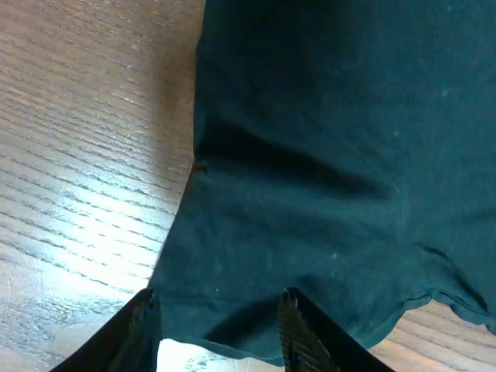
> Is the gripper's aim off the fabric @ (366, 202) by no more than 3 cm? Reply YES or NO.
NO
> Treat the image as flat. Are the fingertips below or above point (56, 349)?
above
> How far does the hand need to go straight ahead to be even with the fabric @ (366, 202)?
85 mm
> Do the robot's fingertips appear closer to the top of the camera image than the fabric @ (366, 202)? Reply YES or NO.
NO
